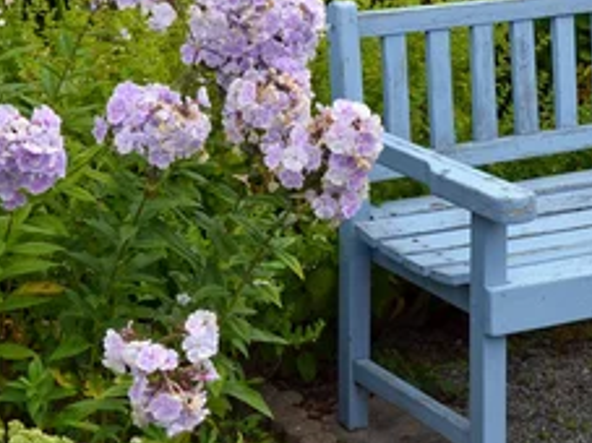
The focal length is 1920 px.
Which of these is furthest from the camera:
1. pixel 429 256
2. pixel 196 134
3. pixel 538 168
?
pixel 538 168

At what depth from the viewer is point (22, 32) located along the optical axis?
11.7 ft

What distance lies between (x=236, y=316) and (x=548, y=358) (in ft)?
5.60

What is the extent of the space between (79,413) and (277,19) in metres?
0.65

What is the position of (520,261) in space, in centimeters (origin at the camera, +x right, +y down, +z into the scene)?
(45, 8, 383)

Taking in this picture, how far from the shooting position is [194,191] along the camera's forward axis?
118 inches

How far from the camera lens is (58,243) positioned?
3.06 meters

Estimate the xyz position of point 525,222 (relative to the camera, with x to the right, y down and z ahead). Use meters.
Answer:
(0.46, 0.00, 3.82)

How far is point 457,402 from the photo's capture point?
4373 millimetres

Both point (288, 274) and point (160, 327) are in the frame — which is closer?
point (160, 327)

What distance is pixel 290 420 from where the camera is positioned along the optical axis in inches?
167

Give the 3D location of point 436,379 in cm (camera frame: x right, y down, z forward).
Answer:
(33, 37, 448)

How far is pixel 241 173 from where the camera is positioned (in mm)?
3108

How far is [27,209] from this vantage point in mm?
2896

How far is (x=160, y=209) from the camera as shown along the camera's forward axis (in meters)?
2.93

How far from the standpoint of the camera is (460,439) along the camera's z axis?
387cm

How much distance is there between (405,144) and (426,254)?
0.23 m

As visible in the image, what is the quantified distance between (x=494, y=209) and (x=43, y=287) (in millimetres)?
931

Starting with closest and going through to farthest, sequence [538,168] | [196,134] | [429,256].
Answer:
[196,134]
[429,256]
[538,168]

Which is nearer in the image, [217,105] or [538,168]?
[217,105]

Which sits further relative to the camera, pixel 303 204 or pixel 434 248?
pixel 434 248

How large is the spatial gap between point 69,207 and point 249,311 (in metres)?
0.33

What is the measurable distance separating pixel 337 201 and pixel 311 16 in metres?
0.28
